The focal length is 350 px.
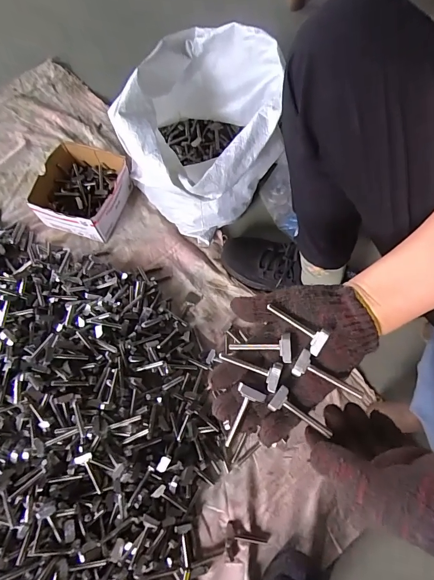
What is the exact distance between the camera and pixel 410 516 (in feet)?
0.768

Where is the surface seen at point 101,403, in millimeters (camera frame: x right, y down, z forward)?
(-169, 167, 520)

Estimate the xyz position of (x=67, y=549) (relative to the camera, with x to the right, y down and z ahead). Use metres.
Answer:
(-0.196, 0.339, 0.465)

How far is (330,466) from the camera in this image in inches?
10.72

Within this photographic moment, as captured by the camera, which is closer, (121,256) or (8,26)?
(121,256)

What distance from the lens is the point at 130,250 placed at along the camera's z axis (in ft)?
2.228

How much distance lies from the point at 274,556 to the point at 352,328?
1.293 ft

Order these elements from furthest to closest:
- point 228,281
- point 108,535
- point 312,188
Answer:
1. point 228,281
2. point 108,535
3. point 312,188

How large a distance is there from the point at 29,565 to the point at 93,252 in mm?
479

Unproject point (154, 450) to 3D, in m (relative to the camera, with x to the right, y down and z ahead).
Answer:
(-0.093, 0.236, 0.524)

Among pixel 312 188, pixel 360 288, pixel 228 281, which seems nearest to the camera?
pixel 360 288

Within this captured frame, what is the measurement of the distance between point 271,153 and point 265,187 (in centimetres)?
10.4

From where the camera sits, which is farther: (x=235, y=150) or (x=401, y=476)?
(x=235, y=150)

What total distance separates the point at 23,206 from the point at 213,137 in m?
0.408

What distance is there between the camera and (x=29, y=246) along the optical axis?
0.678 meters

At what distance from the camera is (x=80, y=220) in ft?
2.031

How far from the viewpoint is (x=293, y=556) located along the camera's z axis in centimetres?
48.6

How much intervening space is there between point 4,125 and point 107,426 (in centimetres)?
69.8

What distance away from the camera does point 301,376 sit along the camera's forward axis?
317 millimetres

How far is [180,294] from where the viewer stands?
2.110 feet

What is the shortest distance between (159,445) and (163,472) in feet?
0.127

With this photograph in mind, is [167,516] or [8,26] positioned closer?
[167,516]

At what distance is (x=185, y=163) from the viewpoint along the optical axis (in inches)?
25.97
